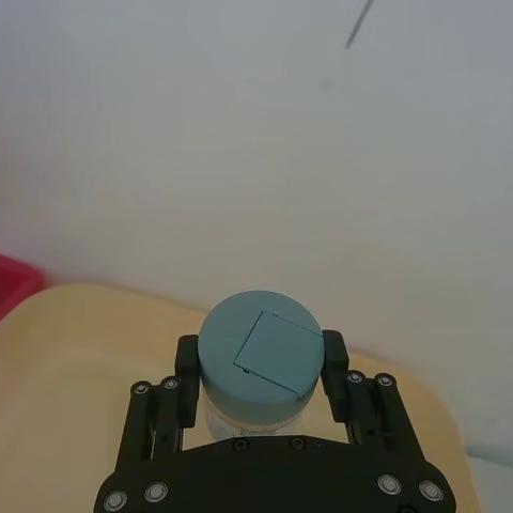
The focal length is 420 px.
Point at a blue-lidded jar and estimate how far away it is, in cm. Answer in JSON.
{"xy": [258, 357], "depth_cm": 15.7}
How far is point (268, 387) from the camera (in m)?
0.15
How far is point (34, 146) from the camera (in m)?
0.33
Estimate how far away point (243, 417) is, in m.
0.16
